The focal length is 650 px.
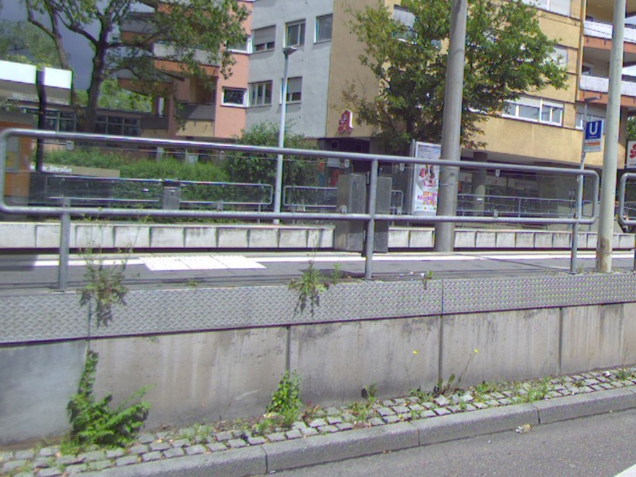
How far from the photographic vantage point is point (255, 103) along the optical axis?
35527 millimetres

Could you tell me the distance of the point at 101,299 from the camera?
13.6ft

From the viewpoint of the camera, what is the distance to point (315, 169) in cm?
2667

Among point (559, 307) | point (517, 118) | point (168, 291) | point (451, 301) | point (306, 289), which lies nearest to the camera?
point (168, 291)

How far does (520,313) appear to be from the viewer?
520cm

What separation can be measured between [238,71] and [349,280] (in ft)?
109

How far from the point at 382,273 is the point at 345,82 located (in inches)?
1036

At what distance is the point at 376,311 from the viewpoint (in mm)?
4732

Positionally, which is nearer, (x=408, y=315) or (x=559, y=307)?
(x=408, y=315)

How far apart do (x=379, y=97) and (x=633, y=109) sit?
17.9 metres

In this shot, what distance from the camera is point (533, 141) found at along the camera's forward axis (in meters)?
31.7

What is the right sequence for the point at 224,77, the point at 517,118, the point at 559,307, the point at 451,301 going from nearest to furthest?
the point at 451,301 → the point at 559,307 → the point at 517,118 → the point at 224,77

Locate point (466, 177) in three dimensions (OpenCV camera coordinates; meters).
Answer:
(8.33, -3.28, 35.76)

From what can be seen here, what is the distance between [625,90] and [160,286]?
33815mm

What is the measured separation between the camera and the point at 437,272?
203 inches

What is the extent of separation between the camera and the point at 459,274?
197 inches

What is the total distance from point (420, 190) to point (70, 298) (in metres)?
13.9

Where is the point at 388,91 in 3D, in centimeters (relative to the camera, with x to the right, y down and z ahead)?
(263, -529, 2421)

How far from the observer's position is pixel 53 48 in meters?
29.1

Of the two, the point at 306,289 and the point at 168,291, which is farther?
the point at 306,289

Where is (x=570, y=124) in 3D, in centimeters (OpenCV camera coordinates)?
(1316, -579, 3236)

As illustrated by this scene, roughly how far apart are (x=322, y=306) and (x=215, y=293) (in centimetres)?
73

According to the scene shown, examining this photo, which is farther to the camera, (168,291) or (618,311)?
(618,311)
